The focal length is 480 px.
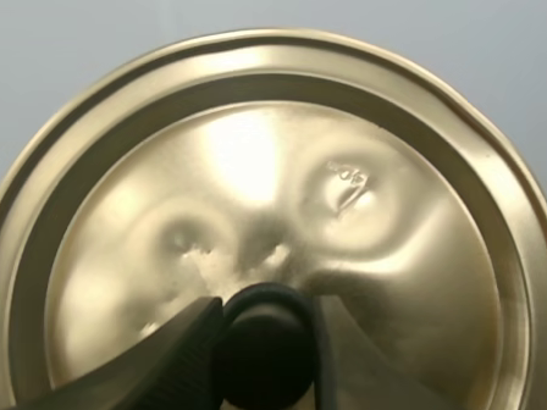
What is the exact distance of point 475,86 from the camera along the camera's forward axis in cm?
39.1

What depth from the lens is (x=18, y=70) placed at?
42.2cm

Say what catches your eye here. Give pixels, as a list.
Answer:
- gold lid (409,261)

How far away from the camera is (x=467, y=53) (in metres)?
0.387

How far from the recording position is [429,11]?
0.385 m

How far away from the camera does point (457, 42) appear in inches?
15.21

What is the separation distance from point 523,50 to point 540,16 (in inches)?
1.23

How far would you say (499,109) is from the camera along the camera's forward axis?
0.395 m

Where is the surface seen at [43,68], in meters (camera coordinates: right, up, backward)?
(-0.195, 0.117, -0.420)

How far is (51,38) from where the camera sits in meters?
0.416

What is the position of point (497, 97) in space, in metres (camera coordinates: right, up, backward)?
(0.193, 0.093, -0.392)

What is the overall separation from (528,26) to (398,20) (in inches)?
4.36

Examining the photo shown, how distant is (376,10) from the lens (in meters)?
0.388
